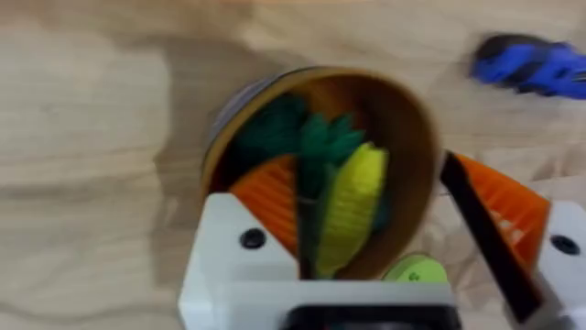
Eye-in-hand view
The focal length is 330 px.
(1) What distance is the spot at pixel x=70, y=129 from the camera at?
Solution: 21.0 cm.
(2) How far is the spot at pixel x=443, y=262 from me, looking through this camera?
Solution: 40.2 cm.
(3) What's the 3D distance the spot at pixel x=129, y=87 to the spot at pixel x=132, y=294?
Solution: 15.3 cm.
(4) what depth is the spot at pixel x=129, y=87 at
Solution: 21.6 cm.
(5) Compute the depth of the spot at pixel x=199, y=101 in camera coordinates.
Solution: 23.6 cm.
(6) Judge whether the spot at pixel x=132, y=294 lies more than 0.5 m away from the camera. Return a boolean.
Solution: False
